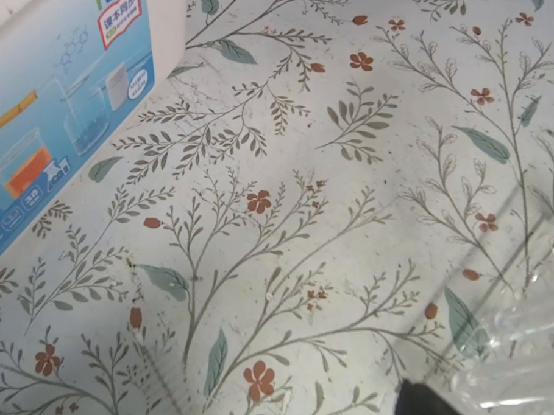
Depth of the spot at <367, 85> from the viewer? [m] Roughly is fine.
Its depth is about 0.29 m.
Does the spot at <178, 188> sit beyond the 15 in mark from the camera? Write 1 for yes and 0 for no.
0
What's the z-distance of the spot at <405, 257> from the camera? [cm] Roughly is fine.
I'd estimate 24 cm.
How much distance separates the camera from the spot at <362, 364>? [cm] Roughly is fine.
22 cm.
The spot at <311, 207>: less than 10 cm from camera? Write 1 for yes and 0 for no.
0
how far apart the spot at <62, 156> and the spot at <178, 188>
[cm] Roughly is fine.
Approximately 7 cm.
